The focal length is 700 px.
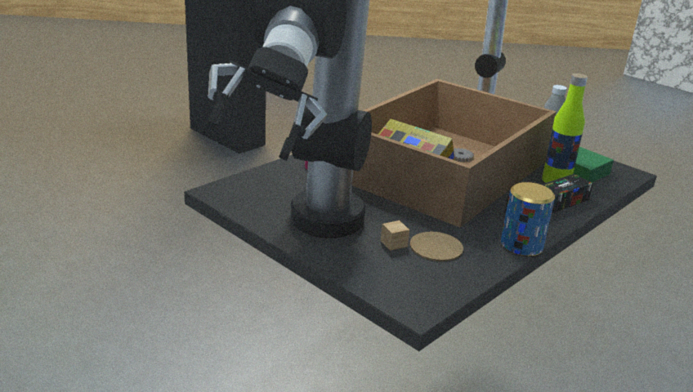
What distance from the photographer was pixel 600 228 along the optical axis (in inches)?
101.42

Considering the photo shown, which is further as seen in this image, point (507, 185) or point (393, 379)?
point (393, 379)

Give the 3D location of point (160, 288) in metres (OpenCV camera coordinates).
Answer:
(-0.549, 0.274, 2.077)

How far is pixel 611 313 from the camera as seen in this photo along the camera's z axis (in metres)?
2.11

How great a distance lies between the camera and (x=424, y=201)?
51.83 inches

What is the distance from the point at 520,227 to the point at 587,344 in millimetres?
944

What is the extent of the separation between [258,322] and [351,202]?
81.3cm

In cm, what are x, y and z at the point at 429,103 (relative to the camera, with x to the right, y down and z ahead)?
(19.6, -21.9, 166.2)

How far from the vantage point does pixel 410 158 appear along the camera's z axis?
130.2 cm

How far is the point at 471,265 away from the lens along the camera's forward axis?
117.5 centimetres

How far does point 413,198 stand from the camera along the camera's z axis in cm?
133.0

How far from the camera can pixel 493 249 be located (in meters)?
1.23

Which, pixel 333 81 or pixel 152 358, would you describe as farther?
pixel 152 358

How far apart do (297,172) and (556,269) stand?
119.8 centimetres

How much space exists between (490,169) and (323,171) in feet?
1.09

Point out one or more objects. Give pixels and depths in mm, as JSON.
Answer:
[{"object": "gear", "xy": [463, 155], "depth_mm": 1550}, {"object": "can", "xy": [527, 219], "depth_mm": 1175}, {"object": "cube", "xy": [395, 235], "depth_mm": 1190}, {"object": "coaster", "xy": [436, 246], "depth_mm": 1216}]

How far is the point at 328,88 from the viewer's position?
1.14 metres
